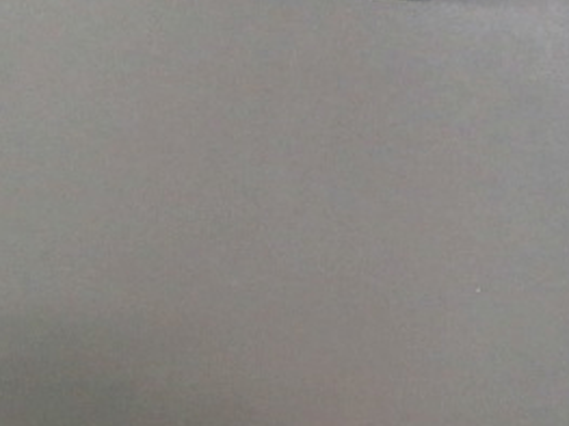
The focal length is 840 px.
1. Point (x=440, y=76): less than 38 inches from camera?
yes
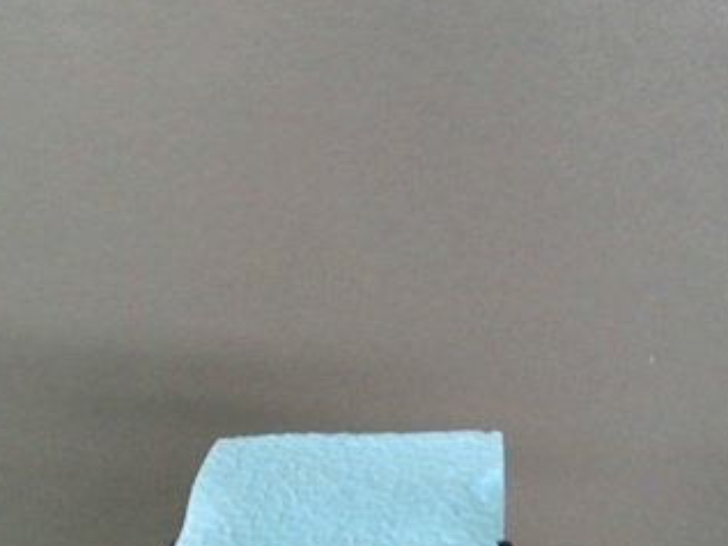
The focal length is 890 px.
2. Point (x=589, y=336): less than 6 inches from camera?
no
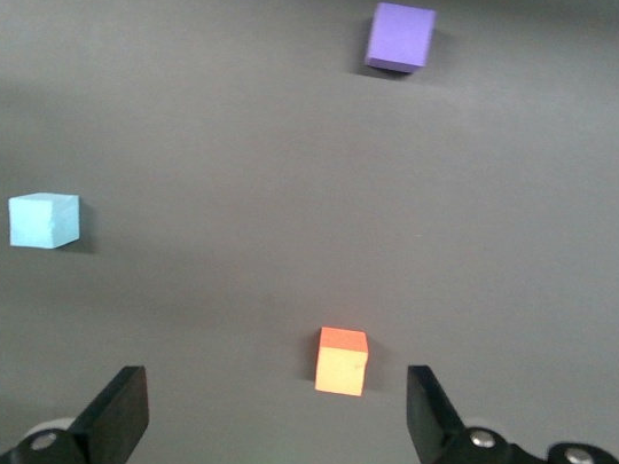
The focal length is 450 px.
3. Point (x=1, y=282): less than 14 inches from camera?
no
